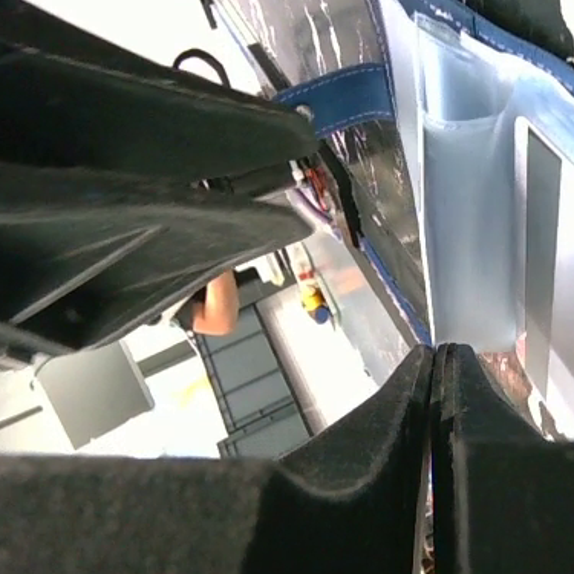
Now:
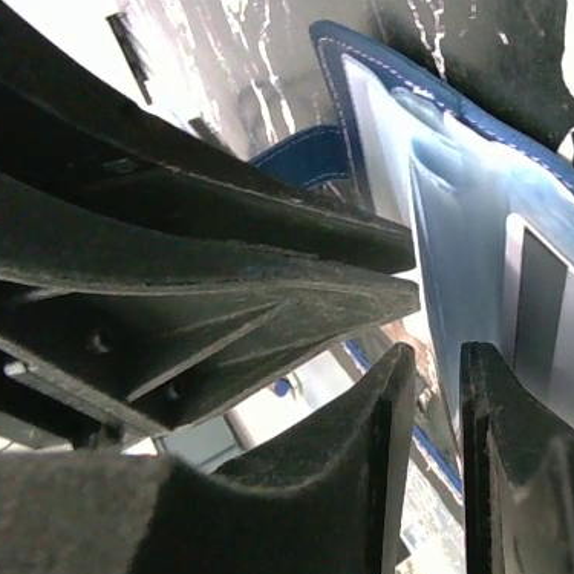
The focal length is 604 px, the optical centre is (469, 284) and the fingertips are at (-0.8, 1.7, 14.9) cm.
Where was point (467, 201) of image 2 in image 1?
[478, 112]
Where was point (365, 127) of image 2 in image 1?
[393, 53]
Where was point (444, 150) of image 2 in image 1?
[458, 64]
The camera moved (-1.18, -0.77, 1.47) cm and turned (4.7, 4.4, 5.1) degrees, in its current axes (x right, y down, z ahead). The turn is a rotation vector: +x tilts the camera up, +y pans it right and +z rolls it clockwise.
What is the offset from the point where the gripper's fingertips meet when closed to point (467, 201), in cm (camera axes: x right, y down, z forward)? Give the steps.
In image 1: (478, 112)
Lens distortion: small
Corrected for the turn = (478, 112) rotated by (-4.7, -4.4, -5.1) degrees = (419, 166)
Parallax in x = 419 - 467 = -48 px
Pixels from centre = 419 - 469 = -50 px
Depth = (focal length · move right - pixels from centre · move ahead) / parallax = (604 · (-1.18) - (-50) · 1.47) / (-48) = (-712.72 - (-73.5)) / (-48) = -639.22 / (-48) = 13.3 cm
Right of the camera = (x - centre x) · depth / focal length = (467 - 469) · 13.3 / 604 = 0.0 cm
Down from the camera = (y - centre y) · depth / focal length = (201 - 284) · 13.3 / 604 = -1.8 cm
Offset = (right, down, depth) - fingertips = (0.0, -1.8, 13.3) - (-0.8, 1.7, 14.9) = (0.8, -3.5, -1.6) cm
Is that point where the fingertips would close? no
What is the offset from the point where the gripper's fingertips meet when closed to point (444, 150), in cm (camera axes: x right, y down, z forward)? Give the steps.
In image 1: (458, 64)
Lens distortion: small
Corrected for the turn = (458, 64) rotated by (-4.7, -4.4, -5.1) degrees = (395, 121)
Parallax in x = 395 - 444 = -49 px
Pixels from centre = 395 - 469 = -74 px
Depth = (focal length · move right - pixels from centre · move ahead) / parallax = (604 · (-1.18) - (-74) · 1.47) / (-49) = (-712.72 - (-108.78)) / (-49) = -603.94 / (-49) = 12.3 cm
Right of the camera = (x - centre x) · depth / focal length = (444 - 469) · 12.3 / 604 = -0.5 cm
Down from the camera = (y - centre y) · depth / focal length = (150 - 284) · 12.3 / 604 = -2.7 cm
Offset = (right, down, depth) - fingertips = (-0.5, -2.7, 12.3) - (-0.8, 1.7, 14.9) = (0.3, -4.4, -2.6) cm
Is that point where the fingertips would close? no
